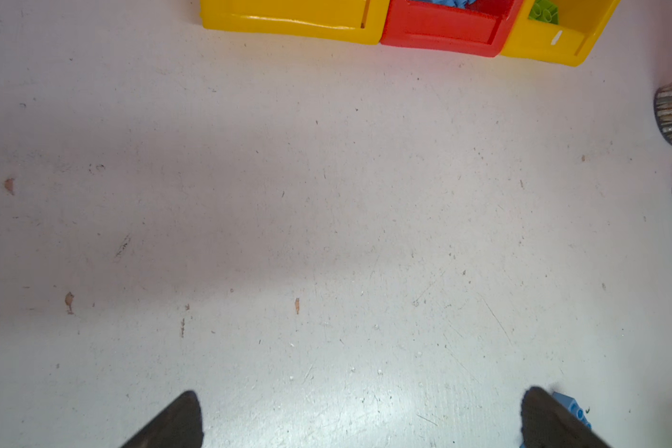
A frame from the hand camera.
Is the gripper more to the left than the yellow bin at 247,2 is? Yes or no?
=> No
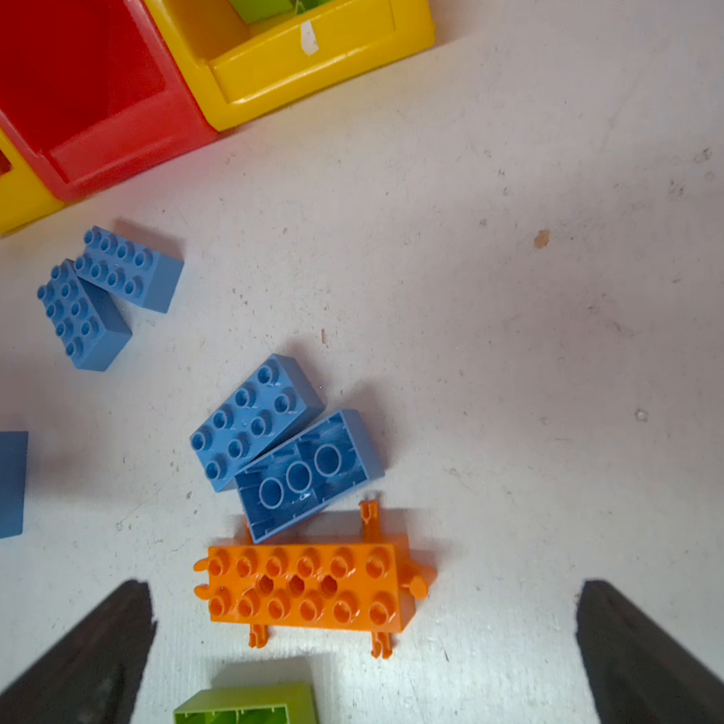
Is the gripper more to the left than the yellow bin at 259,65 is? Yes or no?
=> No
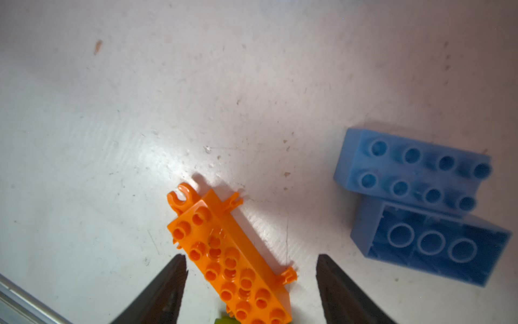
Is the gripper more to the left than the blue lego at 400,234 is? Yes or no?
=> Yes
